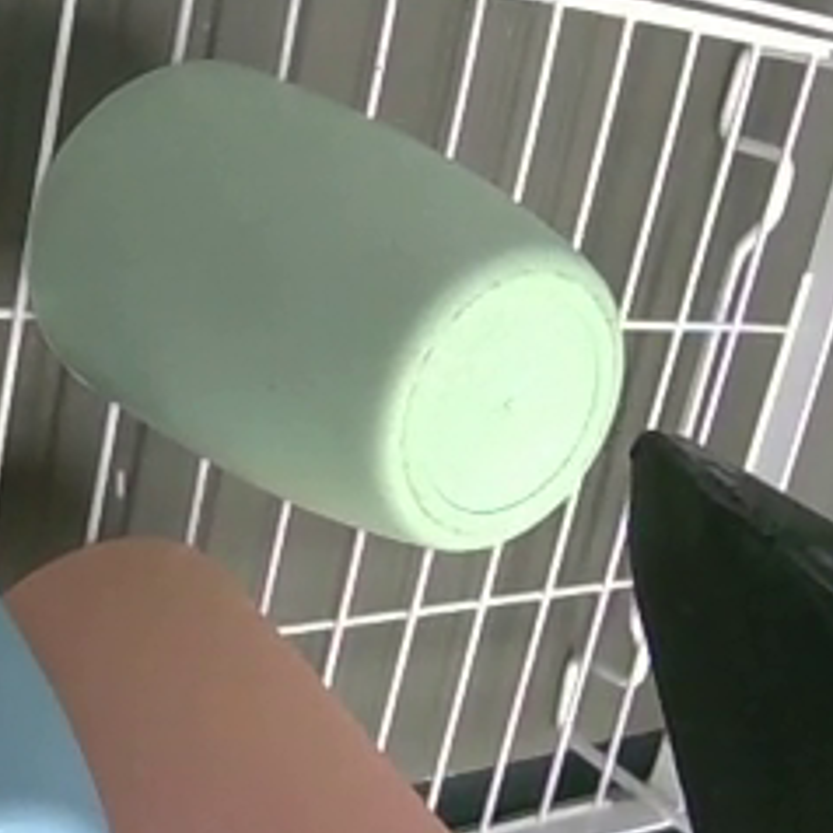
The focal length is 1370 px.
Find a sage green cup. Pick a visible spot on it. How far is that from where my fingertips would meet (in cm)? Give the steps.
Where the fingertips would meet: pixel (226, 469), depth ≈ 14.9 cm
Sage green cup: pixel (313, 299), depth ≈ 21.6 cm
Forward = object depth - fingertip depth = 21.6 - 14.9 = 6.7 cm
Right of the fingertips ≈ 1.4 cm
Down from the fingertips ≈ -1.8 cm
Total distance = √(forward² + right² + down²) = √(6.7² + 1.4² + (-1.8)²) = 7.1 cm
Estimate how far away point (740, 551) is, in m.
0.115
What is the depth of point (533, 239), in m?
0.212
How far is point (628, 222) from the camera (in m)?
0.441
